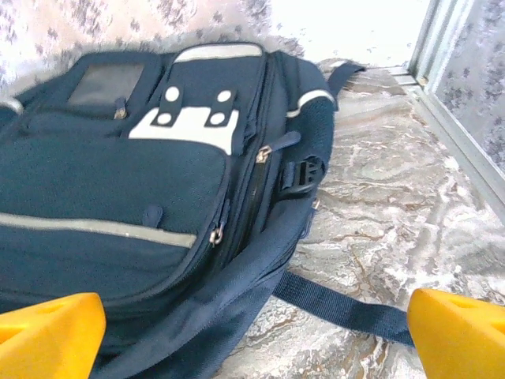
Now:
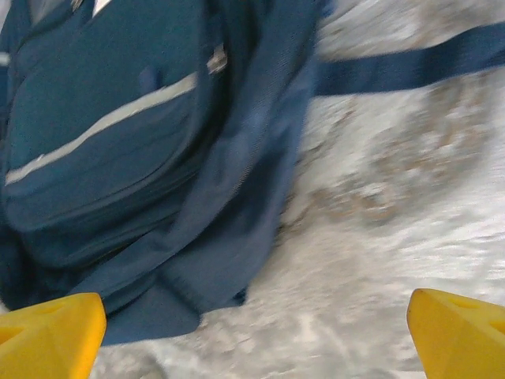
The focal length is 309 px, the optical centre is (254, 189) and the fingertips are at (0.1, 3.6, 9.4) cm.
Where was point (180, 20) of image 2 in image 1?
[203, 190]
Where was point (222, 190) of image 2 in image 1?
[171, 346]
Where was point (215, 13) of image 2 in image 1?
[228, 198]
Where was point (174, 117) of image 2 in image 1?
[161, 260]
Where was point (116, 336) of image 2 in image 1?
out of view
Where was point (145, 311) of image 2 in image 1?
out of view
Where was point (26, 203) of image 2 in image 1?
out of view
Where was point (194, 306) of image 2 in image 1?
out of view
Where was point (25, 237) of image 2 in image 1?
out of view
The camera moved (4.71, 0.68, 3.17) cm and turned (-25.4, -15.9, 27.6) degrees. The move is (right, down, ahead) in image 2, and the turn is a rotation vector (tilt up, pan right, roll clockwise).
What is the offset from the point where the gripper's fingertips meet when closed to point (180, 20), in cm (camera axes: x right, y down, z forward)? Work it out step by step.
Same point in image 1: (203, 190)
Lens distortion: small
Without the rotation = (203, 190) rotated by (25.4, 15.9, -27.6) degrees = (258, 54)
Disparity in x = 258 - 180 = 78 px
Pixels from centre = 258 - 254 = 4 px
Depth = (focal length * move right - pixels from centre * move ahead) / disparity = (309 * 4.71 - 4 * 3.17) / 78 = (1455.39 - 12.68) / 78 = 1442.71 / 78 = 18.5 cm
Right of the camera = (x - centre x) * depth / focal length = (180 - 254) * 18.5 / 309 = -4.4 cm
Down from the camera = (y - centre y) * depth / focal length = (20 - 189) * 18.5 / 309 = -10.1 cm
Offset = (right, down, depth) - fingertips = (-4.4, -10.1, 18.5) - (0.1, 3.6, 9.4) = (-4.5, -13.7, 9.1) cm
Between the fingers? no
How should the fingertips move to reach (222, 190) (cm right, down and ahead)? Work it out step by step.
Same point in image 1: (171, 346)
Lens distortion: small
Without the rotation = (171, 346) rotated by (25.4, 15.9, -27.6) degrees = (302, 199)
Disparity in x = 302 - 222 = 80 px
Pixels from centre = 302 - 254 = 48 px
Depth = (focal length * move right - pixels from centre * move ahead) / disparity = (309 * 4.71 - 48 * 3.17) / 80 = (1455.39 - 152.16) / 80 = 1303.23 / 80 = 16.3 cm
Right of the camera = (x - centre x) * depth / focal length = (222 - 254) * 16.3 / 309 = -1.7 cm
Down from the camera = (y - centre y) * depth / focal length = (190 - 189) * 16.3 / 309 = 0.1 cm
Offset = (right, down, depth) - fingertips = (-1.7, 0.1, 16.3) - (0.1, 3.6, 9.4) = (-1.8, -3.5, 6.9) cm
Between the fingers? no
